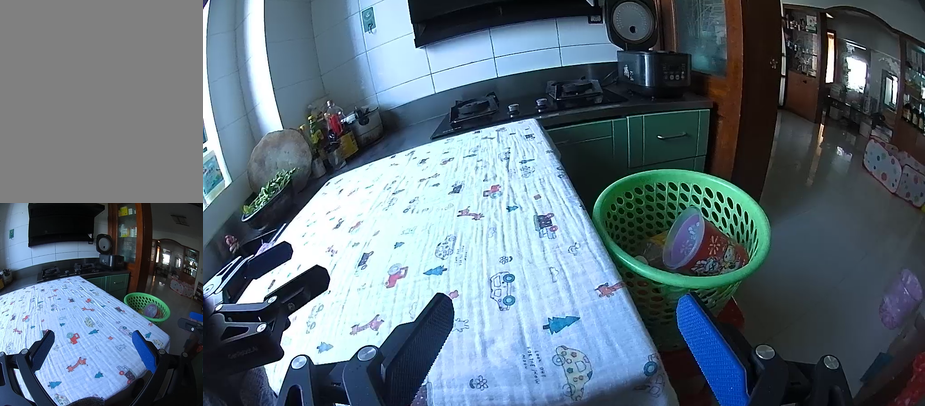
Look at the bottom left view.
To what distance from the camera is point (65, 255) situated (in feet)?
3.724

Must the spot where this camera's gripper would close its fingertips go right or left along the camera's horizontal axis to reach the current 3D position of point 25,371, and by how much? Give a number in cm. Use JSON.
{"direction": "left", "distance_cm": 3.4}

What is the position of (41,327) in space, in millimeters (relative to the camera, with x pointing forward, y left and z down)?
(266, 198, 77)

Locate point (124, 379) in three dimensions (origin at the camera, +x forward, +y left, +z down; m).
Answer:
(0.155, -0.054, 0.161)

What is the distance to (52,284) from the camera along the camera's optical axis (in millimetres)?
606

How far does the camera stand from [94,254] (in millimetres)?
1354

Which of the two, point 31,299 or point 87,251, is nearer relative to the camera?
point 31,299

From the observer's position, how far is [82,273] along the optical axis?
939 mm

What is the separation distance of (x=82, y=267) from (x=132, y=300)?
759 mm

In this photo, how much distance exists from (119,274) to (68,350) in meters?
1.076

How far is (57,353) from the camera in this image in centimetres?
20.0

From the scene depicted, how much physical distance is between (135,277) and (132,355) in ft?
3.831

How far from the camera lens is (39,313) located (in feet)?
1.068

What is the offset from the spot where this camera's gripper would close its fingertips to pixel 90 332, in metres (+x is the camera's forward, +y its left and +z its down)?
(0.143, 0.021, 0.049)

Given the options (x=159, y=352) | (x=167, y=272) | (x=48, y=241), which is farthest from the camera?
(x=167, y=272)

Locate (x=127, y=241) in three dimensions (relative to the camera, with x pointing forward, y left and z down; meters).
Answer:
(1.146, -0.393, -0.912)

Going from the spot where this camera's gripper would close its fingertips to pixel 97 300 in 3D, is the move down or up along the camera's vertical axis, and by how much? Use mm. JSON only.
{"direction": "up", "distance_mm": 53}

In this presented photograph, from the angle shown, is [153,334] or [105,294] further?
[105,294]

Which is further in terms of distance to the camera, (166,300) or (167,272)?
(167,272)

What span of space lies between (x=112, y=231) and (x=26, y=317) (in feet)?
5.284

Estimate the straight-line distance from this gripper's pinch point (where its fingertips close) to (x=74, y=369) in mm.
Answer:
126

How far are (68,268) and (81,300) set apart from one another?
2.912 feet

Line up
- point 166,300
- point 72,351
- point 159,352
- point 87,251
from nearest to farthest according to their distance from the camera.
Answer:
point 159,352
point 72,351
point 87,251
point 166,300

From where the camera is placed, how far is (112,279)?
3.609 feet

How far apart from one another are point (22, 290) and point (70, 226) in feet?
3.211

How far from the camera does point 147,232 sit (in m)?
0.882

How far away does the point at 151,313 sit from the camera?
1.433 feet
